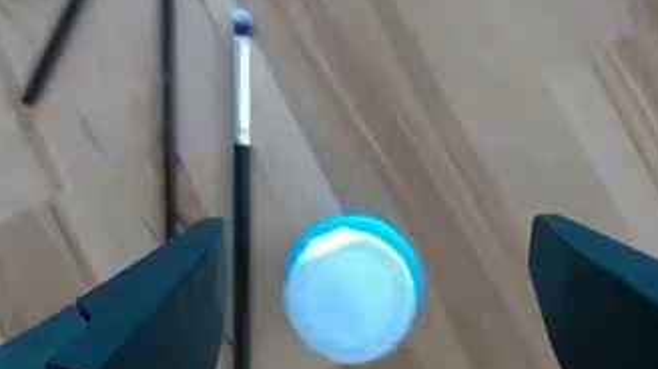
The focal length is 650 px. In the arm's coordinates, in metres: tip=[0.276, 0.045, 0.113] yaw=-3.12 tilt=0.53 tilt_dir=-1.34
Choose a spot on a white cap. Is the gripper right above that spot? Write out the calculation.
White cap: pixel (368, 267)
Going straight down, the gripper lands at: (398, 235)
Error right in the picture ~ -0.007 m
Error up in the picture ~ -0.008 m
Picture right, in the arm's axes = (cos(yaw), sin(yaw)) = (cos(-3.12), sin(-3.12)) = (-1.000, -0.022)
Picture up, in the arm's axes = (-sin(yaw), cos(yaw)) = (0.022, -1.000)
Move = error right * picture right + error up * picture up = -0.007 * (-1.000, -0.022) + (-0.008) * (0.022, -1.000) = (0.007, 0.008) m
New position = tip + move = (0.276, 0.045) + (0.007, 0.008) = (0.283, 0.053) m
Length of the move = sqrt(0.007**2 + 0.008**2) = 0.011 m
Lined up (within 0.02 m)? 0.011 < 0.02, so yes
